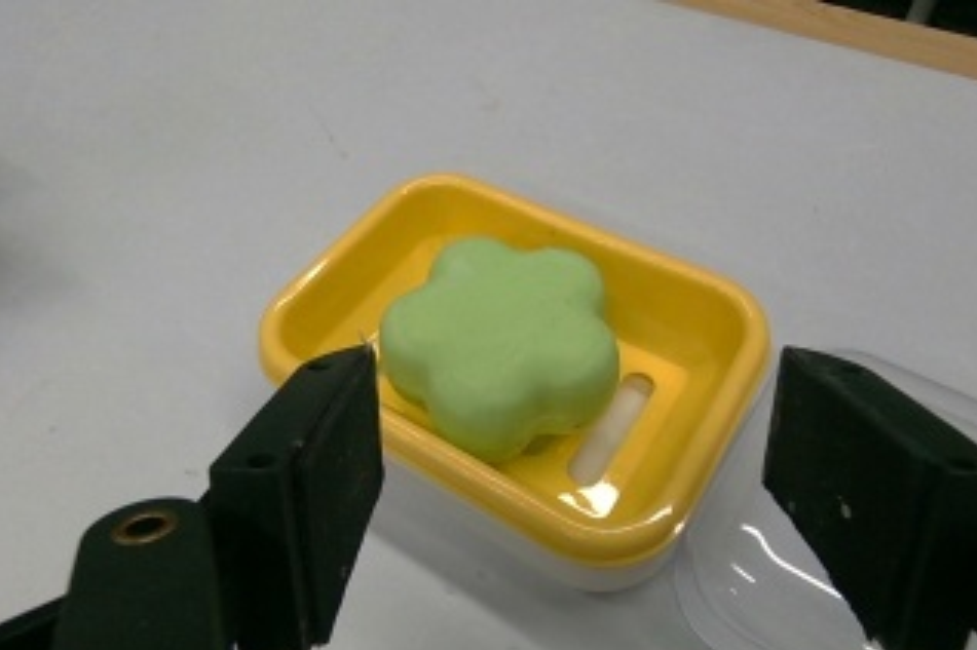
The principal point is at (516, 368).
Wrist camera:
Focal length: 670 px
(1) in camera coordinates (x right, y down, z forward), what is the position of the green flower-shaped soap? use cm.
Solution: (-0.5, -0.8, 17.1)
